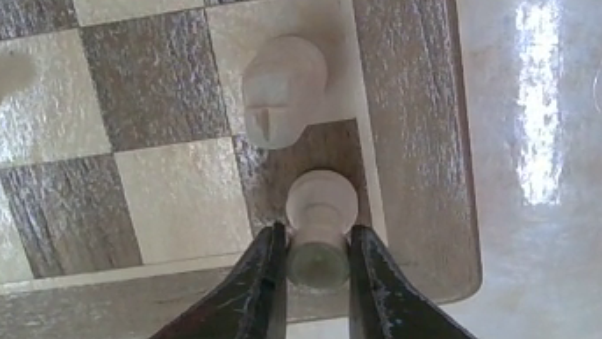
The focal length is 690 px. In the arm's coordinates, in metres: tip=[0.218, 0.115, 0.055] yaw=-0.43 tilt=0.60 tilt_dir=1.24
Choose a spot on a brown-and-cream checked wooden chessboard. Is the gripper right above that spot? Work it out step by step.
Brown-and-cream checked wooden chessboard: pixel (385, 39)
Spot straight below the gripper: (321, 241)
Error right in the image ≈ 0.012 m
Error up in the image ≈ 0.041 m
Image right, in the arm's axes = (cos(yaw), sin(yaw)) = (cos(-0.43), sin(-0.43)) = (0.909, -0.417)
Image up, in the arm's axes = (-sin(yaw), cos(yaw)) = (0.417, 0.909)
Move = error right * image right + error up * image up = 0.012 * (0.909, -0.417) + 0.041 * (0.417, 0.909) = (0.028, 0.032) m
New position = tip + move = (0.218, 0.115) + (0.028, 0.032) = (0.246, 0.147) m
Distance to move = sqrt(0.028^2 + 0.032^2) = 0.043 m
Lined up (within 0.02 m)? 0.043 >= 0.02, so no
